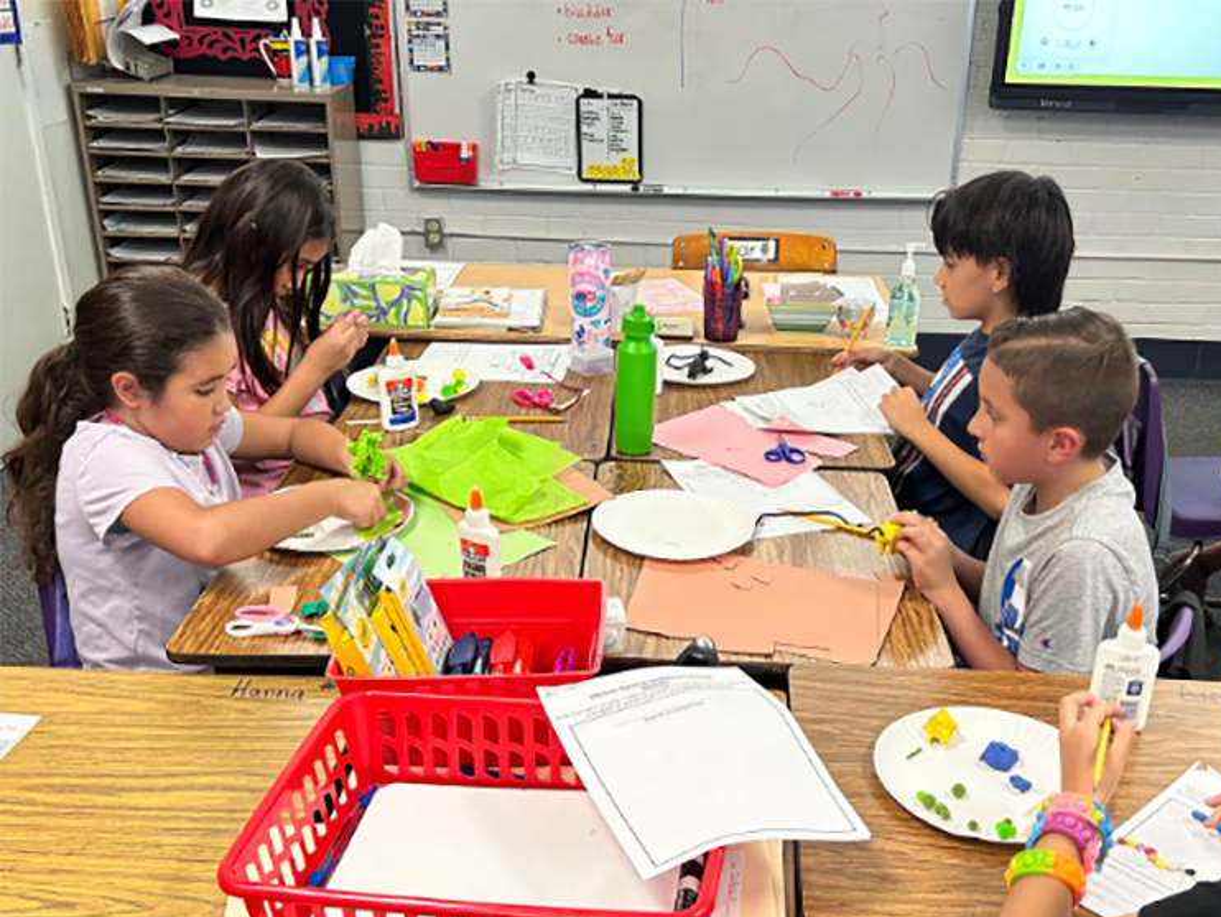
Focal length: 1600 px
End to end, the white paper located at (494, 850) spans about 0.29 m.
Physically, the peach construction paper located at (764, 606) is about 0.31 m in length.
